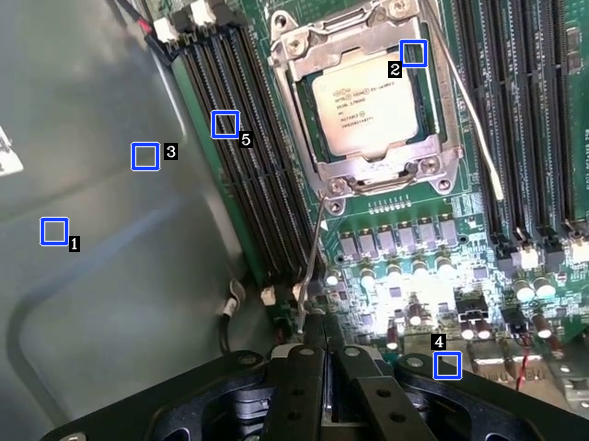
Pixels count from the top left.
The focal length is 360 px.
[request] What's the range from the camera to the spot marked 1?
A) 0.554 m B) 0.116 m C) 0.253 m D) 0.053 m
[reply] B
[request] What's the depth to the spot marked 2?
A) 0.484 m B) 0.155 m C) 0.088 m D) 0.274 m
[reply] B
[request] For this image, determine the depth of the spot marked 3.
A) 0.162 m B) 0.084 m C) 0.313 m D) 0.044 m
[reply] A
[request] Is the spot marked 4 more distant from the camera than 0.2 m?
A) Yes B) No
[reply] B
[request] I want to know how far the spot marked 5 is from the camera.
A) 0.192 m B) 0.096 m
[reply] A
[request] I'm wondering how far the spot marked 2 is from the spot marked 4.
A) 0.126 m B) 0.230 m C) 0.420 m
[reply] A
